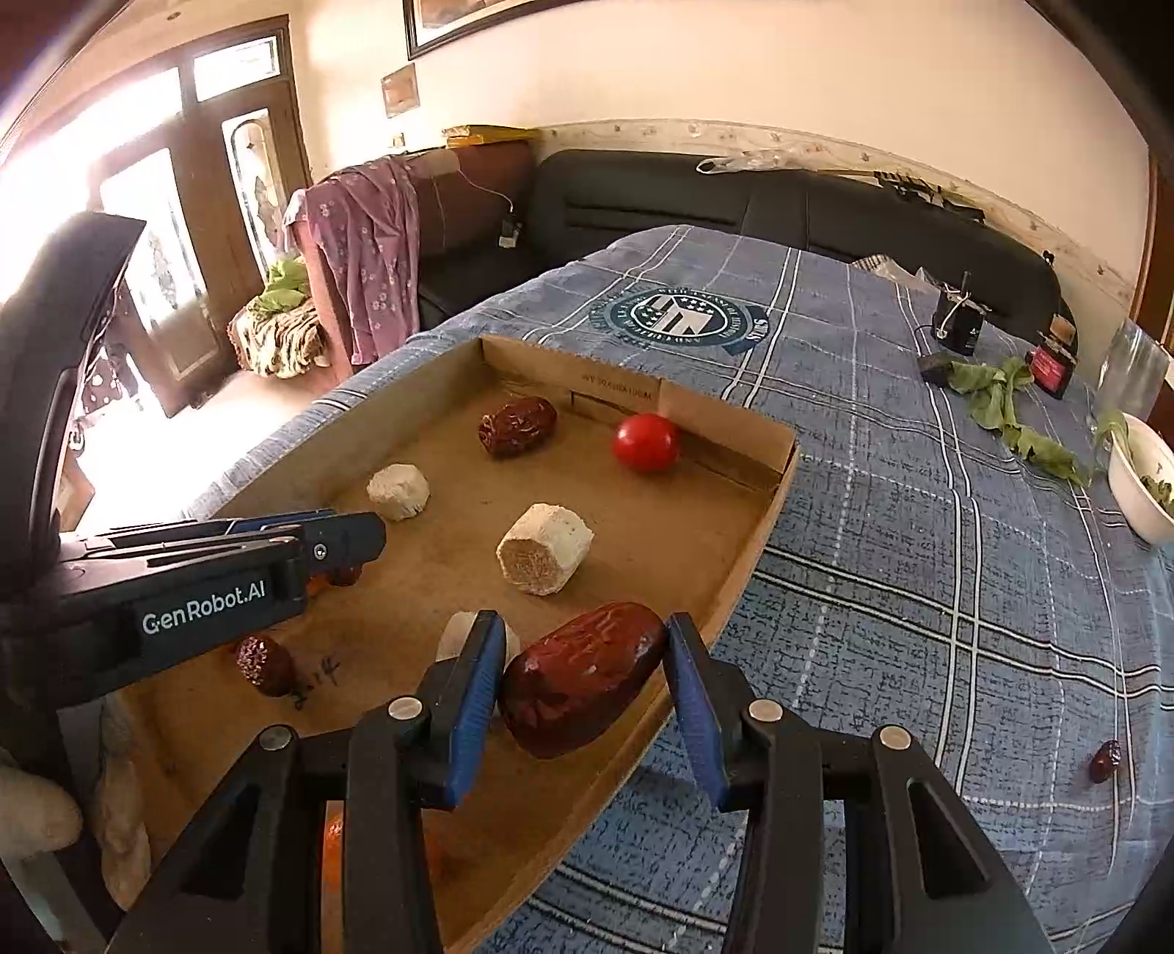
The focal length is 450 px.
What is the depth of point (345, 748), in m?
0.07
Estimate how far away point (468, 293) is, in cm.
124.8
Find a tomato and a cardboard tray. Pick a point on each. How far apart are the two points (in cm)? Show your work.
Tomato: at (646, 440), depth ≈ 20.8 cm
Cardboard tray: at (764, 468), depth ≈ 19.9 cm
Gap in the image plane ≈ 5.7 cm
Depth gap = 20.8 − 19.9 = 0.9 cm
Straight-line distance = √(gap in the image plane² + depth gap²) = √(5.7² + 0.9²) = 5.8 cm
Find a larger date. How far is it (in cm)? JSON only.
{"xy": [582, 678], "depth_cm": 9.9}
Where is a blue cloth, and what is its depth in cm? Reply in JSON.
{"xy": [918, 585], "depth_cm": 16.6}
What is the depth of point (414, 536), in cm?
19.9
